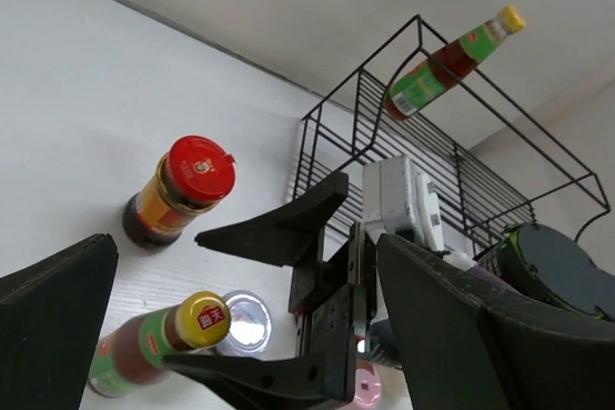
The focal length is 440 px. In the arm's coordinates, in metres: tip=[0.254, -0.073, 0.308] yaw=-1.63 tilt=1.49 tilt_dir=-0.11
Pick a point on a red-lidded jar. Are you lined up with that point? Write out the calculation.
Red-lidded jar: at (194, 177)
Spot straight below the gripper: (59, 383)
Gap right in the image ≈ 0.047 m
Gap up in the image ≈ 0.151 m
Image right, in the arm's axes = (cos(yaw), sin(yaw)) = (cos(-1.63), sin(-1.63)) = (-0.059, -0.998)
Image up, in the arm's axes = (-sin(yaw), cos(yaw)) = (0.998, -0.059)
Move = gap right × image right + gap up × image up = 0.047 × (-0.059, -0.998) + 0.151 × (0.998, -0.059) = (0.148, -0.056) m
New position = tip + move = (0.254, -0.073) + (0.148, -0.056) = (0.402, -0.129) m
Distance to move = √(0.148² + (-0.056)²) = 0.158 m
Lined up (within 0.02 m)? 0.158 ≥ 0.02, so no
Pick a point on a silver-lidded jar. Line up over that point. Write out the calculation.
Silver-lidded jar: at (251, 321)
Spot straight below the gripper: (59, 383)
Gap right in the image ≈ 0.133 m
Gap up in the image ≈ 0.051 m
Image right, in the arm's axes = (cos(yaw), sin(yaw)) = (cos(-1.63), sin(-1.63)) = (-0.059, -0.998)
Image up, in the arm's axes = (-sin(yaw), cos(yaw)) = (0.998, -0.059)
Move = gap right × image right + gap up × image up = 0.133 × (-0.059, -0.998) + 0.051 × (0.998, -0.059) = (0.043, -0.136) m
New position = tip + move = (0.254, -0.073) + (0.043, -0.136) = (0.297, -0.209) m
Distance to move = √(0.043² + (-0.136)²) = 0.143 m
Lined up before moving (within 0.02 m)? 0.143 ≥ 0.02, so no
